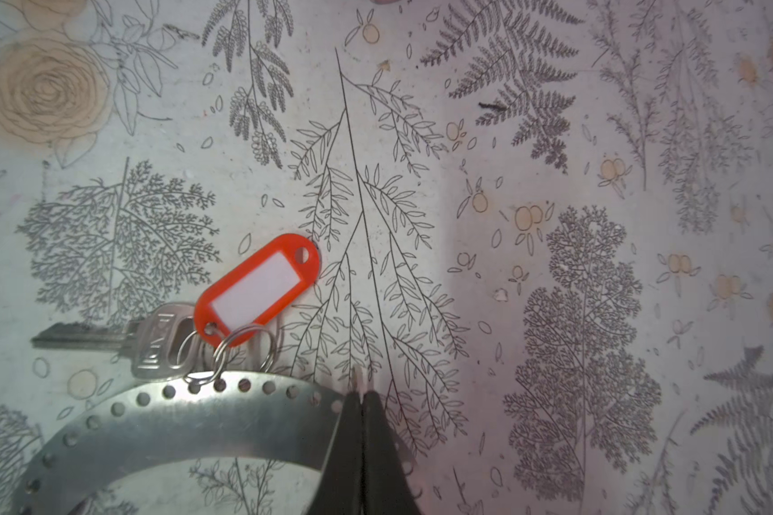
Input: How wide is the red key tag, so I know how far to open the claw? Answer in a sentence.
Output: The physical width of the red key tag comes out to 2.2 cm.
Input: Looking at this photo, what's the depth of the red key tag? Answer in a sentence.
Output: The red key tag is at a depth of 11.4 cm.
